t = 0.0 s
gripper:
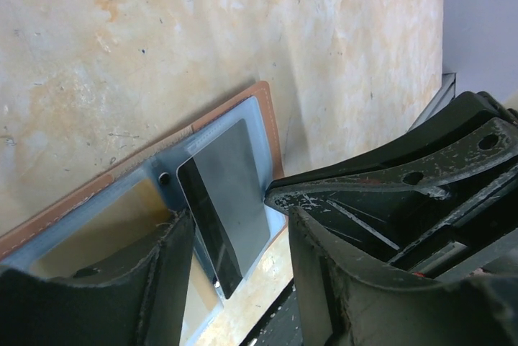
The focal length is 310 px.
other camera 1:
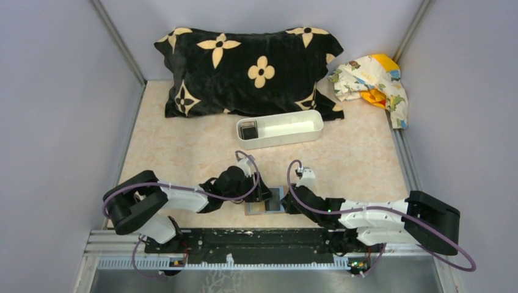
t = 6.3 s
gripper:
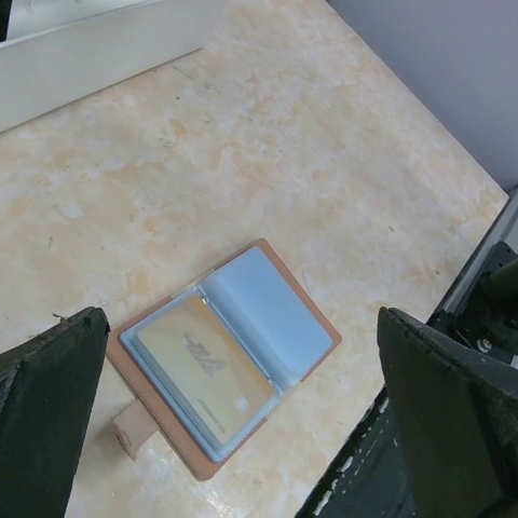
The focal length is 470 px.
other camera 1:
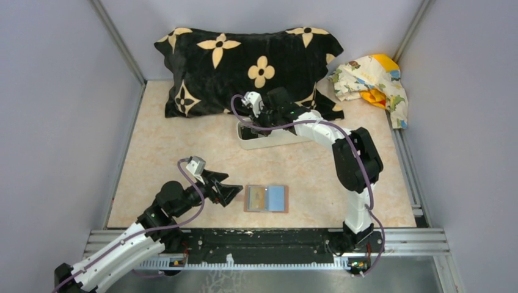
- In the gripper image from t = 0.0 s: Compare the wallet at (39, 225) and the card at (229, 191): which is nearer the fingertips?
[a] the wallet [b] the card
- [b]
